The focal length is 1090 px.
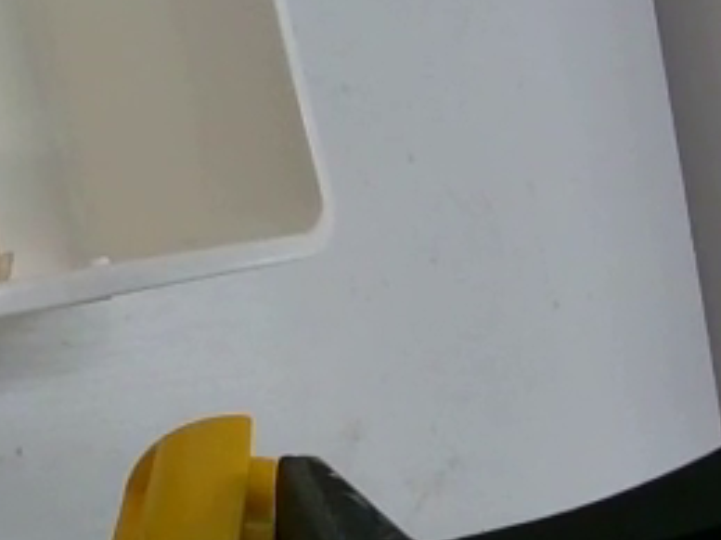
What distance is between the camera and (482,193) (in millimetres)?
537

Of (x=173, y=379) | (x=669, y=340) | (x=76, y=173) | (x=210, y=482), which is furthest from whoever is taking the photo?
(x=669, y=340)

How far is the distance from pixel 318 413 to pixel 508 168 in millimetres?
197

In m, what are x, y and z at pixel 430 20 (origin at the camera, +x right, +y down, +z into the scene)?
(0.030, -0.115, 0.531)

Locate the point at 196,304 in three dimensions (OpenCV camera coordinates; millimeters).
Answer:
(-58, 12, 379)

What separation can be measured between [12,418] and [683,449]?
450 millimetres

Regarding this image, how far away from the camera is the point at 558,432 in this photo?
0.550m

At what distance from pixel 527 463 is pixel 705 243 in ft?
0.924

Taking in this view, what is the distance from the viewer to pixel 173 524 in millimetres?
141

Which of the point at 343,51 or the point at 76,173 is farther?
the point at 343,51

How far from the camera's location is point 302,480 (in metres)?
0.131

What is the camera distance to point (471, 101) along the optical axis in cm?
54.6

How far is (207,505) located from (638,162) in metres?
0.570

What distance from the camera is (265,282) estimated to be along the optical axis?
40.8 cm

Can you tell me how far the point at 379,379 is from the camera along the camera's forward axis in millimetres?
449

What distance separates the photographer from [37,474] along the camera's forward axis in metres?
0.314

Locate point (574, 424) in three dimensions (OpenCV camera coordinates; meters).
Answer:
(0.105, 0.078, 0.564)

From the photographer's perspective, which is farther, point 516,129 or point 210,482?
point 516,129

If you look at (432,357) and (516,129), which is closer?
(432,357)

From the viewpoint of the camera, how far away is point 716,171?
0.750 metres

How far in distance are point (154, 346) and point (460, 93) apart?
23.9 centimetres

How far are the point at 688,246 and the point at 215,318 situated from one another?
0.413 m

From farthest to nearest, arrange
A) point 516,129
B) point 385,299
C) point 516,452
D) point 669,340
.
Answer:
point 669,340 > point 516,129 > point 516,452 > point 385,299
